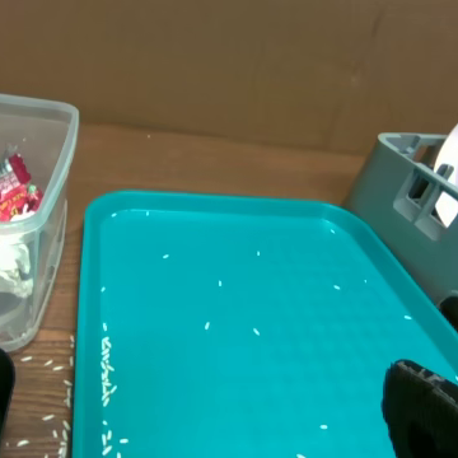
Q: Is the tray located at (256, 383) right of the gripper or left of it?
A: right
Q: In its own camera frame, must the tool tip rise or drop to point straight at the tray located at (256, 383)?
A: down
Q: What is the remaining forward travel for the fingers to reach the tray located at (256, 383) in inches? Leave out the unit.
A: 5.3
